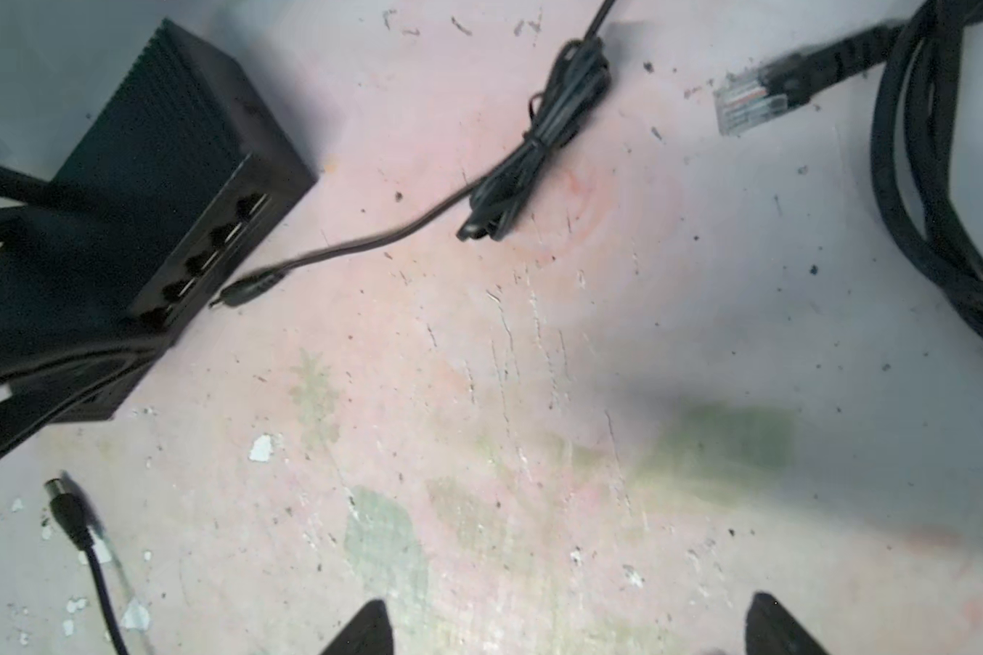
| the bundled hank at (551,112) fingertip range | 12.1 cm. |
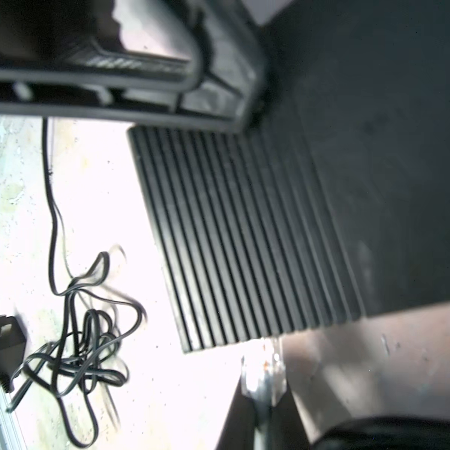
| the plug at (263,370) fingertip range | 1.4 cm. |
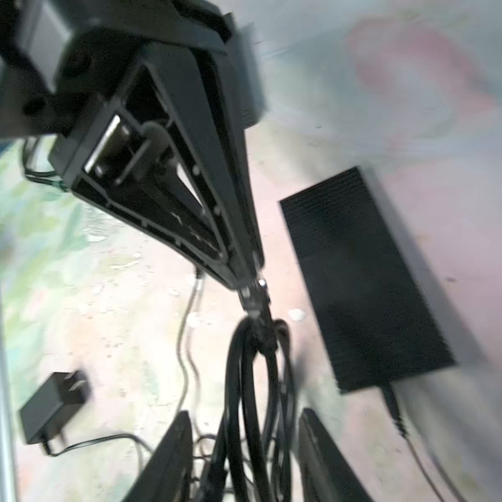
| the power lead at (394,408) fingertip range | 12.3 cm. |
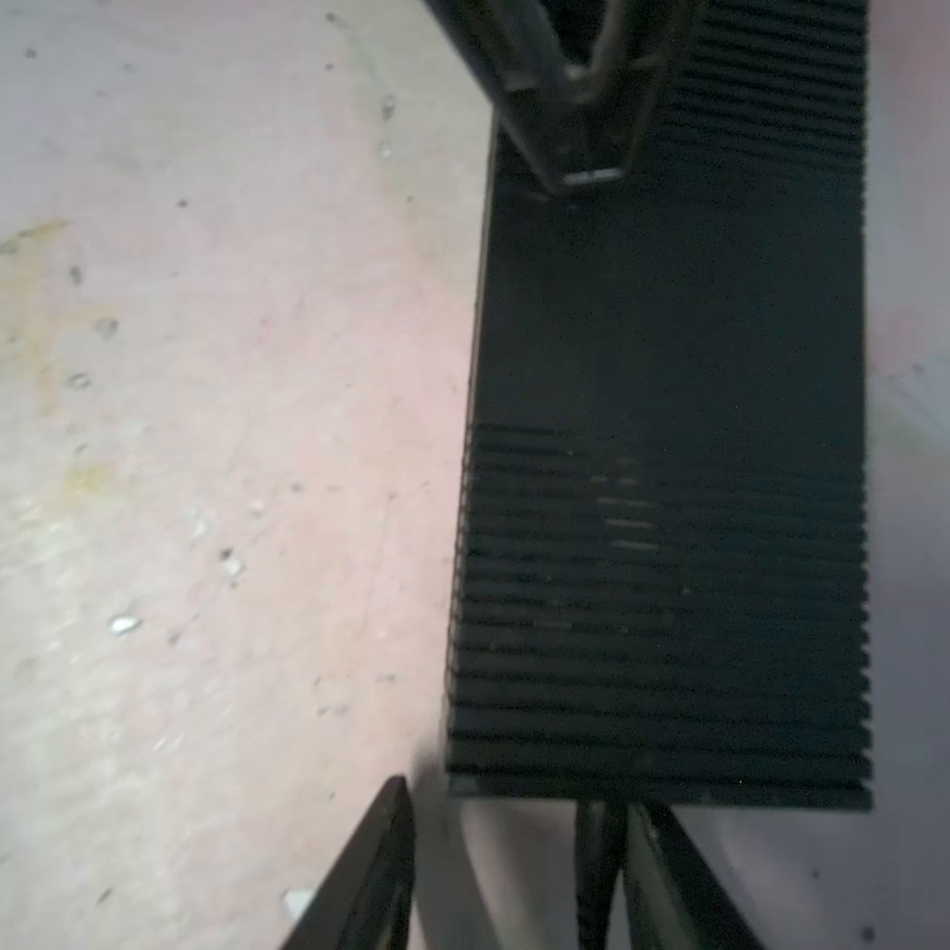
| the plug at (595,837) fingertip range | 1.8 cm. |
